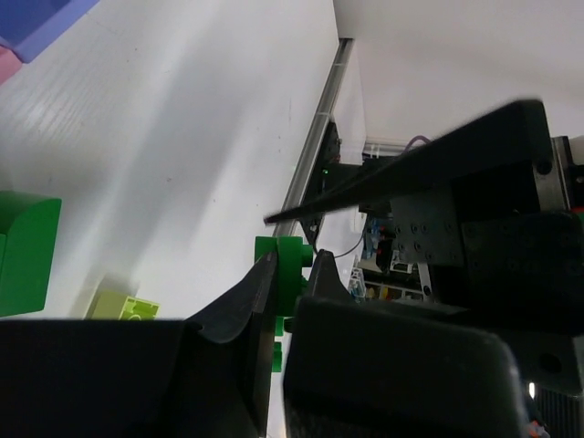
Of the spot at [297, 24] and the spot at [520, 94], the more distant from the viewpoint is the spot at [520, 94].
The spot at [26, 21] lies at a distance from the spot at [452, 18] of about 64.7cm.
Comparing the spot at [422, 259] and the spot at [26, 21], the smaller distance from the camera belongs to the spot at [26, 21].
